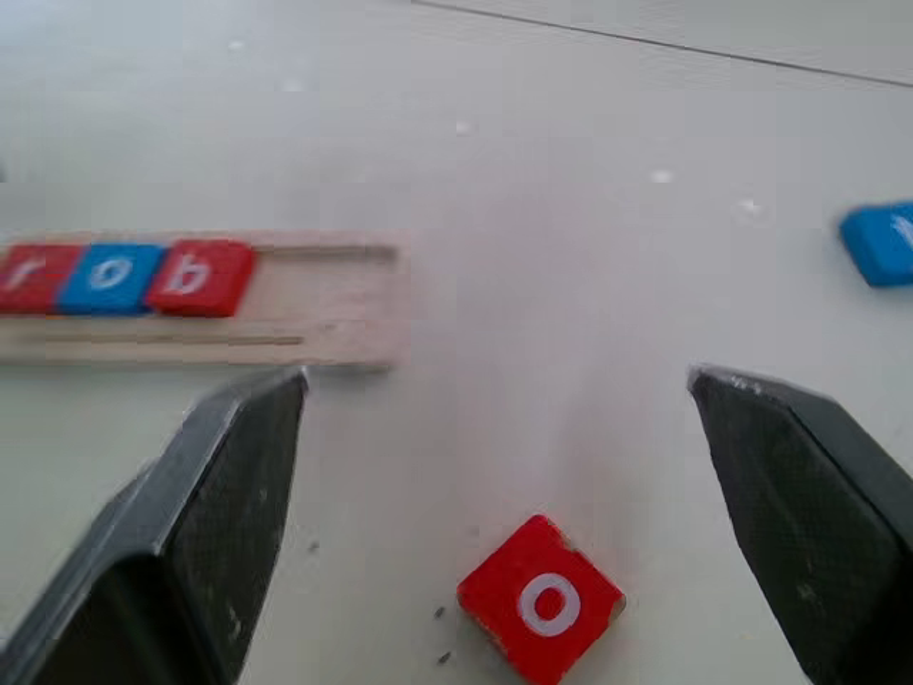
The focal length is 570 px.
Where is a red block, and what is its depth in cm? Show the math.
Location: (537, 592)
Edge pixels: (492, 553), (586, 648)
Apparent size = √((586 − 492)² + (648 − 553)²) = 134 px
Physical size ≈ 3.0 cm
Depth = focal length × physical size ÷ apparent size = 570 × 3.0 ÷ 134 = 12.8 cm
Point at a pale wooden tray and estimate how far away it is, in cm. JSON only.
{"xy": [324, 300], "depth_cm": 20.3}
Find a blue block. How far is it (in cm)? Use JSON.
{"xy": [109, 284], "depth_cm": 20.5}
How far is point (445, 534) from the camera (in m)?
0.15
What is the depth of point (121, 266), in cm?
20.9
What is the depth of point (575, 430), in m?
0.17
